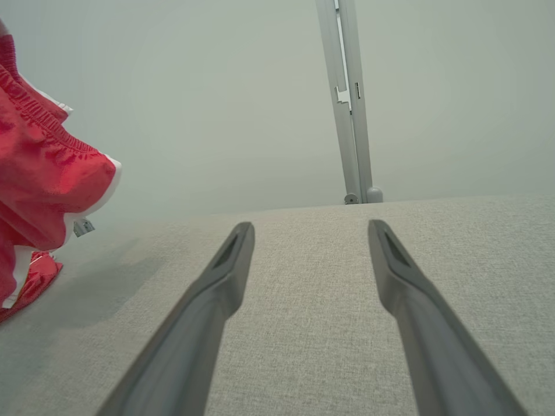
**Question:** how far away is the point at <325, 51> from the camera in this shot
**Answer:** Looks like 607 mm.

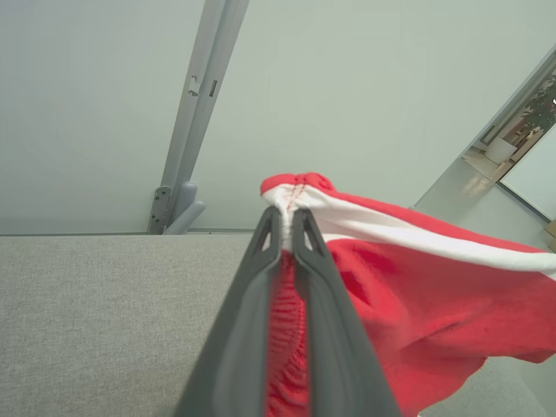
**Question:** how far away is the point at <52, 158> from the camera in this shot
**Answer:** Looks like 515 mm.

